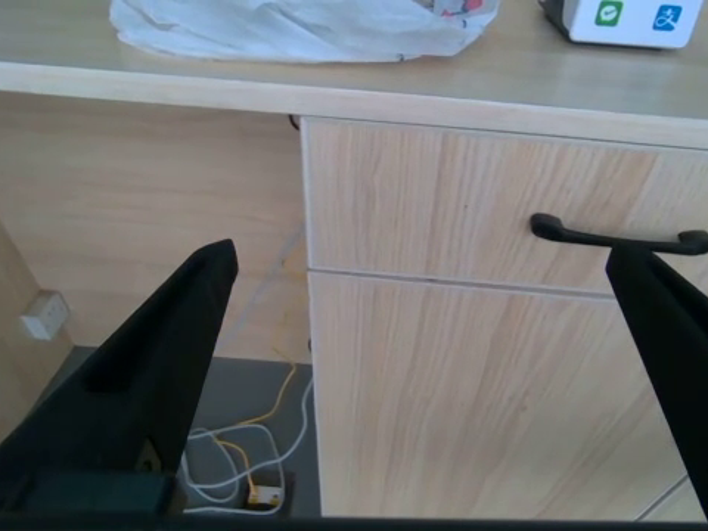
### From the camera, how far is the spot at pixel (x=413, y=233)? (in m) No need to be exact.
Approx. 0.39 m

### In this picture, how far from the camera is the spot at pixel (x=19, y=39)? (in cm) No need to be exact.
Approx. 36 cm

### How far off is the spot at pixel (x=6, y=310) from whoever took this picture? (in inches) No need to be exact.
Approx. 46 in

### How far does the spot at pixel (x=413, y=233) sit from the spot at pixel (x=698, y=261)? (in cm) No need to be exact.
Approx. 23 cm

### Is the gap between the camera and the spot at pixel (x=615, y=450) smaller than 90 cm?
Yes

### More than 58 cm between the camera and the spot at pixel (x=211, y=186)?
Yes

